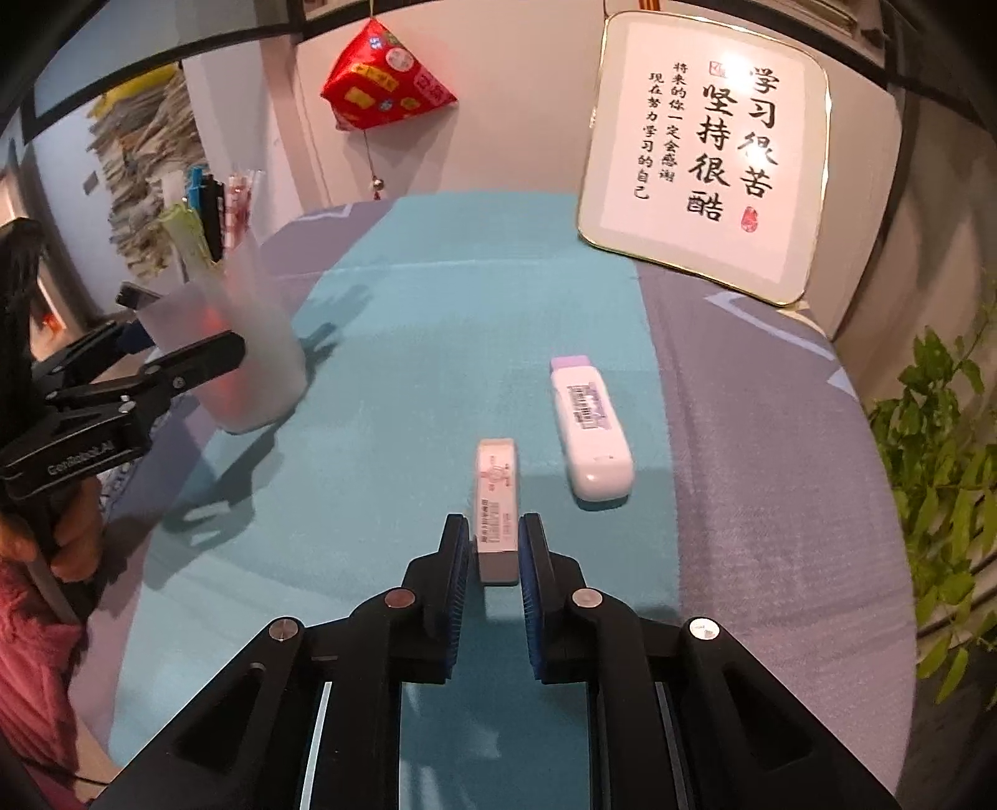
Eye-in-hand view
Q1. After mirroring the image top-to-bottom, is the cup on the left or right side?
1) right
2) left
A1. 2) left

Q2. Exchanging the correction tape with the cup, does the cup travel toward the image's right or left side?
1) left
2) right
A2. 2) right

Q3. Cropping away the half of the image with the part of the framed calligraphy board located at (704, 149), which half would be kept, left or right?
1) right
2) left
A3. 2) left

